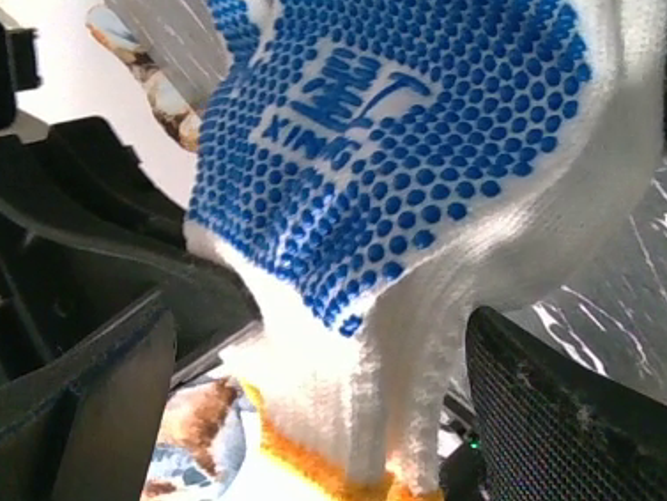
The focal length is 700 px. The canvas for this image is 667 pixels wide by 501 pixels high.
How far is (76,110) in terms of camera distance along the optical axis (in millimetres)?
751

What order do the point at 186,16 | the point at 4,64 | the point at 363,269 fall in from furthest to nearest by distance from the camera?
the point at 186,16
the point at 4,64
the point at 363,269

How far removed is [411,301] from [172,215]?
10.8cm

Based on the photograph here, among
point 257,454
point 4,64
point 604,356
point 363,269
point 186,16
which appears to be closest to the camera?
point 363,269

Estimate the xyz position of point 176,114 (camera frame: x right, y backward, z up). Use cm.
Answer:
(-17.8, -78.0, 15.4)

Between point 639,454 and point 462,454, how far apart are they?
51.8 centimetres

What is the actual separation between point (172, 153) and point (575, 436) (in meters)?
0.74

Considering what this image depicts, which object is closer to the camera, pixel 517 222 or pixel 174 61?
pixel 517 222

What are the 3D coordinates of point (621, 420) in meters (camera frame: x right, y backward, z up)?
(0.035, -0.084, -0.021)

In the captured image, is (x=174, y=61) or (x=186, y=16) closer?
(x=186, y=16)

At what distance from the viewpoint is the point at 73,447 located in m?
0.09

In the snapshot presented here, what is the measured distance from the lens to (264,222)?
0.15m

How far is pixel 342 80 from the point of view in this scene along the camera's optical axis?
0.14m

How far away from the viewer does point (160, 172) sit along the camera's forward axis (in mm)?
784

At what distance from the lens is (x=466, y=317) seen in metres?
0.13

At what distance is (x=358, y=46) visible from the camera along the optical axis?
0.449 feet

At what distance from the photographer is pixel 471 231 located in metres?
0.11

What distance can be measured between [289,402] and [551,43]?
9.8 cm

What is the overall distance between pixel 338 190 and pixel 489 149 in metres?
0.03

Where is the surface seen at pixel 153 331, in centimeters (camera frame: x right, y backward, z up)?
(-3.3, -12.8, -1.5)

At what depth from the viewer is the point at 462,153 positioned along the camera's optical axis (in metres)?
0.12

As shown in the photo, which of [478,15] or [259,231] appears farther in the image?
[259,231]

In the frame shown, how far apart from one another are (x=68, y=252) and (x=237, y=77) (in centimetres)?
8.8
